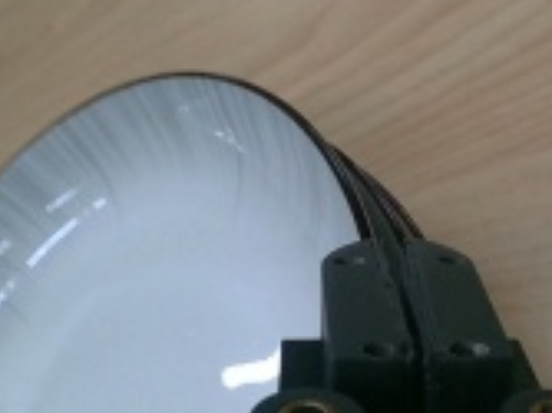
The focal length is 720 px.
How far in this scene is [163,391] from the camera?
7.15 inches

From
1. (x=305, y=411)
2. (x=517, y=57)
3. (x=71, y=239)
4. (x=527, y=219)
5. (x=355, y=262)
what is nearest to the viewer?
(x=305, y=411)

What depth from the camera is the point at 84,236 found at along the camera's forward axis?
0.20m

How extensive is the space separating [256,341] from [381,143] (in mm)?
70

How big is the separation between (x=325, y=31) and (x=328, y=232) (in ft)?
0.37

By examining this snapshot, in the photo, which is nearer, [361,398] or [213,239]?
[361,398]

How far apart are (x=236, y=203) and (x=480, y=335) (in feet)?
0.34

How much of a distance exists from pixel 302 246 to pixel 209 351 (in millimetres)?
38

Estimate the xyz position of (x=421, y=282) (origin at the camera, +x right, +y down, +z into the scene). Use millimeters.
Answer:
(19, 10, 90)

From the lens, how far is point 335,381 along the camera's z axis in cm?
7.6

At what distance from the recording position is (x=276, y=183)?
165 mm

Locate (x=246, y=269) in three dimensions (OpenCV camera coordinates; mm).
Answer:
(-7, 15, 171)

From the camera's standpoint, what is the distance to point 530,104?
17.6cm

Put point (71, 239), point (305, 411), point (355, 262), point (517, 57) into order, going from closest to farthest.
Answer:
point (305, 411)
point (355, 262)
point (517, 57)
point (71, 239)

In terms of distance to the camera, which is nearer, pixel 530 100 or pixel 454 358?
pixel 454 358

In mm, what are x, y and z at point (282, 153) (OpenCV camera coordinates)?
(2, -12, 162)

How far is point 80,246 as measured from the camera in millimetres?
205

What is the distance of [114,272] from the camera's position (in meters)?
0.20

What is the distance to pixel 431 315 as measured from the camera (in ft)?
0.27

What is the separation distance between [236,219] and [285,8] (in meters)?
0.12

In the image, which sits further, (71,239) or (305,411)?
(71,239)

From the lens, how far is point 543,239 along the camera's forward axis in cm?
15.7

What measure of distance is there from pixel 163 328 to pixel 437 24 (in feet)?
0.38
